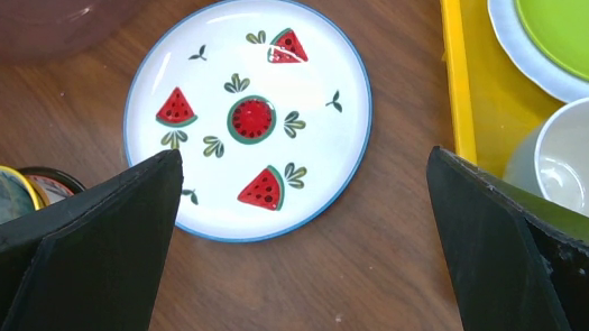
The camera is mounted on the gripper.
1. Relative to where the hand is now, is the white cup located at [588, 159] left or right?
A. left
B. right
B
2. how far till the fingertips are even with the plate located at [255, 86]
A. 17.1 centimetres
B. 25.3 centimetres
A
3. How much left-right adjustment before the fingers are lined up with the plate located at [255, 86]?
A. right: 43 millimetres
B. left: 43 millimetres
B
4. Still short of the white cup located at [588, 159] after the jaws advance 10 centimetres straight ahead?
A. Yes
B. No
B
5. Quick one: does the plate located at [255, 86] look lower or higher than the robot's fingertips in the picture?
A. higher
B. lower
A
